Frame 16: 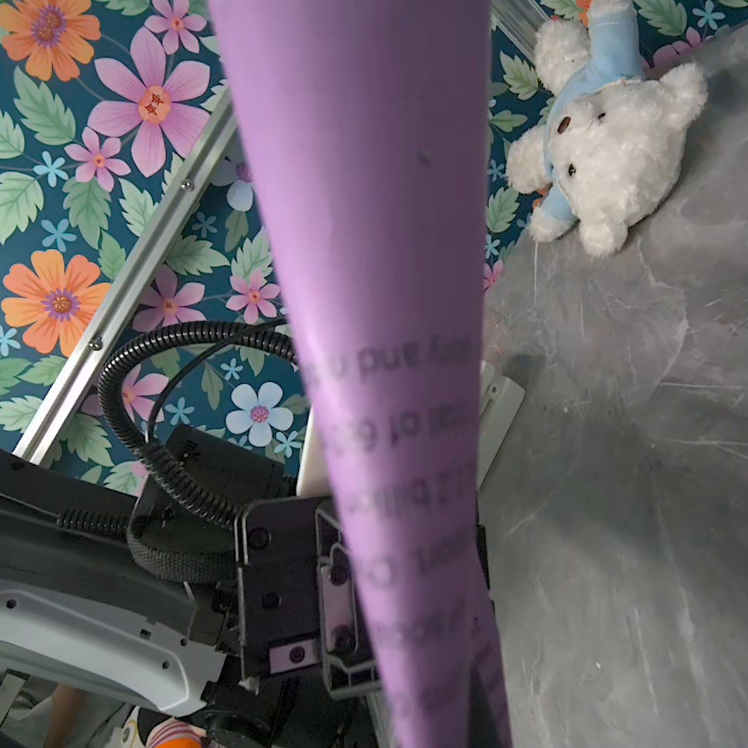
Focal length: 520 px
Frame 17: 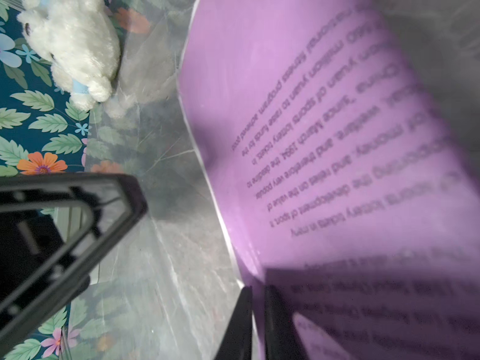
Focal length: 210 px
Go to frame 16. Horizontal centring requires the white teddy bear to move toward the left.
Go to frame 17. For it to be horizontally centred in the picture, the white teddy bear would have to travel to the right.
